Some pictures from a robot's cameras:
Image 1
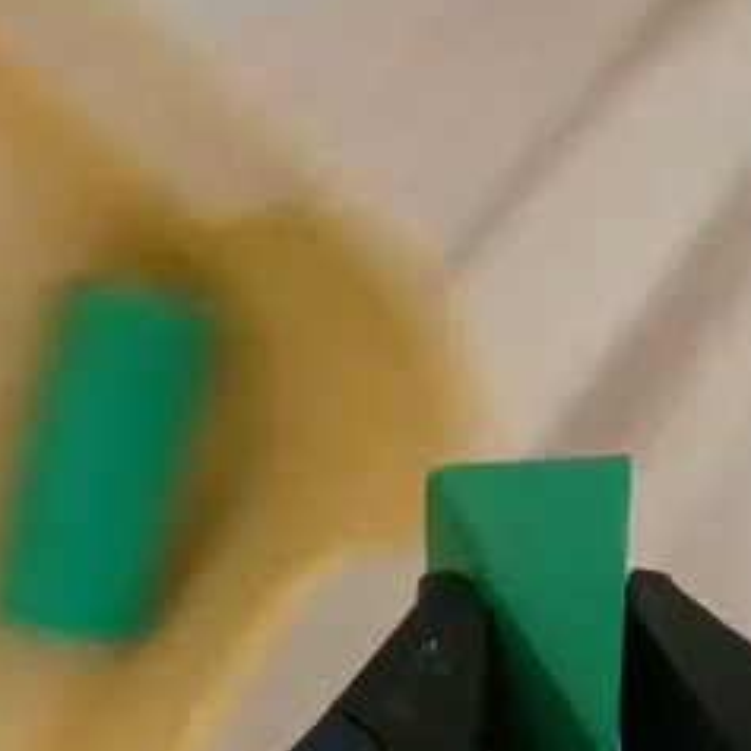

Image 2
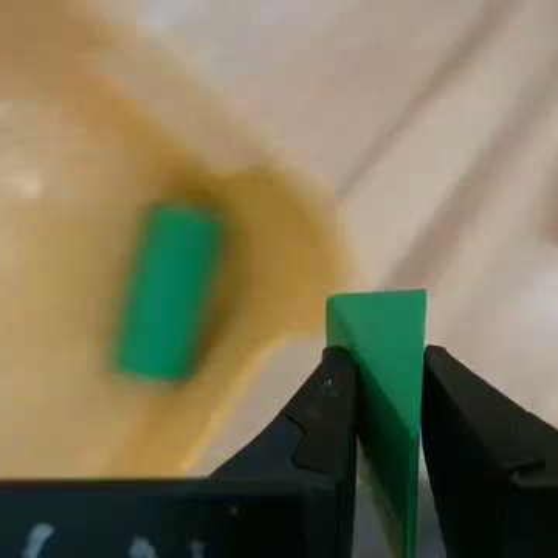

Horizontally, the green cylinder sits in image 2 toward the left.
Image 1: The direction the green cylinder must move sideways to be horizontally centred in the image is right.
